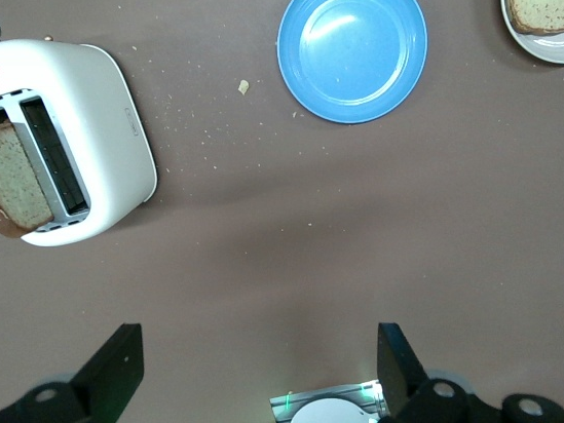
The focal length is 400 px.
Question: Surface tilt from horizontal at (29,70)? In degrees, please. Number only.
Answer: 5

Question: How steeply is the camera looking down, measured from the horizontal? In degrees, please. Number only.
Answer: 71

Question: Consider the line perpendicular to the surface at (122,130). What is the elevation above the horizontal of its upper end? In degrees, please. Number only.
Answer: 0

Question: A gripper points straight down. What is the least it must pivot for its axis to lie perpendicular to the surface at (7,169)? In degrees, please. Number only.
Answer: 86

